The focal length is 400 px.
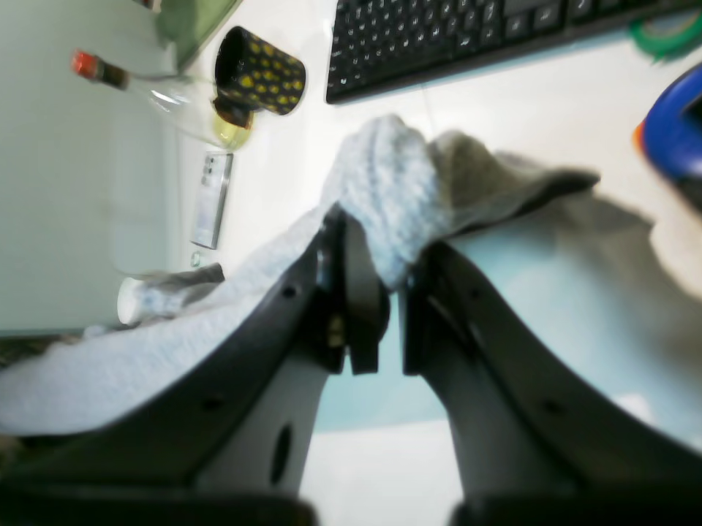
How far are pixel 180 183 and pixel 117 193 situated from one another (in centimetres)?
11.2

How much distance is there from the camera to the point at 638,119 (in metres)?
0.269

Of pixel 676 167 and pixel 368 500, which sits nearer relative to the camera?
pixel 676 167

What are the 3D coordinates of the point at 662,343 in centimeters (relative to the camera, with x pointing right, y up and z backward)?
(20.9, -5.4, -25.1)

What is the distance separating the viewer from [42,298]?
653mm

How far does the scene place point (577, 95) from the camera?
0.301 meters

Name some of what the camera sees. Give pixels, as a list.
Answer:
- t-shirt (389, 175)

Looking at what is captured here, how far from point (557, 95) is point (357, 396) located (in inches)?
13.83

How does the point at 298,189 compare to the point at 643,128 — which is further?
the point at 298,189

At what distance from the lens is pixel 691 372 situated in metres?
0.239

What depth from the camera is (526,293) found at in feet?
1.050

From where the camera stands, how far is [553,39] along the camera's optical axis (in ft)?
0.958

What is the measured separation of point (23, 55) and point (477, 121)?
71.0 cm

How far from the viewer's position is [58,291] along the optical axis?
66.7 centimetres

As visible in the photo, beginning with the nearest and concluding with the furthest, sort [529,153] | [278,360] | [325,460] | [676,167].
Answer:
[278,360] < [676,167] < [529,153] < [325,460]

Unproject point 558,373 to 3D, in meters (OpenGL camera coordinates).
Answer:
(0.033, -0.018, -0.061)

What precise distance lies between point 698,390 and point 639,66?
22.7 cm

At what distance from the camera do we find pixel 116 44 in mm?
762
